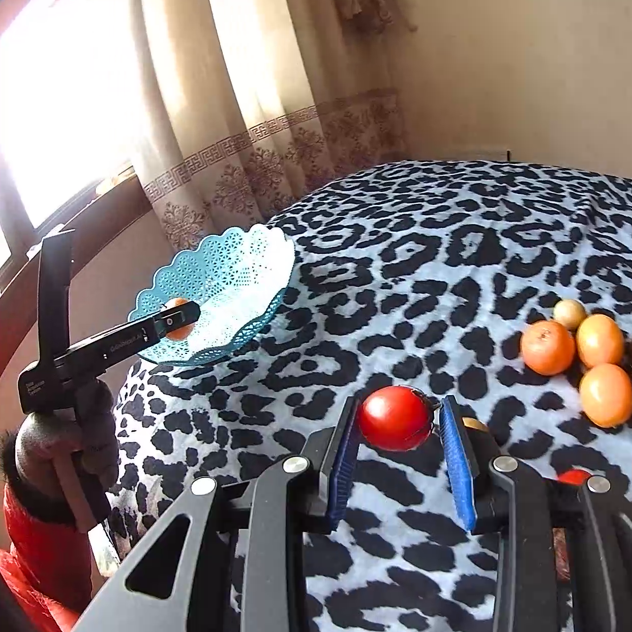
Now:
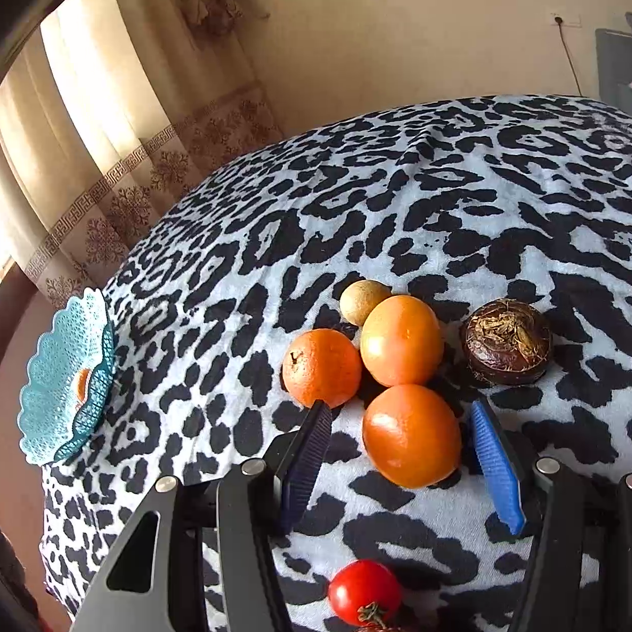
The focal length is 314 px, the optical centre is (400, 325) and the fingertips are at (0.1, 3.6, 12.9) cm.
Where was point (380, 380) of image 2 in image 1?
[589, 361]
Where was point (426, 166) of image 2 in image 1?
[593, 229]
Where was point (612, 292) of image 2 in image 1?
out of view
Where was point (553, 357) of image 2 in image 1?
out of view
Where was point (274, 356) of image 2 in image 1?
[495, 333]
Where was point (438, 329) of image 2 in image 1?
[622, 340]
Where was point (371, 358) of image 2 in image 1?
[588, 347]
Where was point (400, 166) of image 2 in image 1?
[575, 223]
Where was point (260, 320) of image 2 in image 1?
[476, 304]
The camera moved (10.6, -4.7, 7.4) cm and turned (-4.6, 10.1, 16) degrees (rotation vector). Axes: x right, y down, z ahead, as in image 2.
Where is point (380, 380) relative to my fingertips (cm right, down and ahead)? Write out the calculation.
Match in image 1: (589, 361)
Lens distortion: too large to triangulate
Depth ≈ 13.5 cm
Right of the camera = (x - centre x) · depth / focal length = (380 - 400) · 13.5 / 314 = -0.9 cm
Down from the camera = (y - centre y) · depth / focal length = (380 - 325) · 13.5 / 314 = 2.4 cm
Offset = (right, down, depth) - fingertips = (-0.9, 2.4, 13.5) - (0.1, 3.6, 12.9) = (-1.0, -1.2, 0.6) cm
If I closed now, would that point be between the fingertips? maybe
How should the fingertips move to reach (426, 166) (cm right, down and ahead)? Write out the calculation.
Match in image 1: (593, 229)
Lens distortion: too large to triangulate
Depth ≈ 25.5 cm
Right of the camera ≈ 2.3 cm
Down from the camera ≈ -14.3 cm
Offset = (right, down, depth) - fingertips = (2.3, -14.3, 25.5) - (0.1, 3.6, 12.9) = (2.2, -17.9, 12.6) cm
If I closed now, would that point be between the fingertips? no
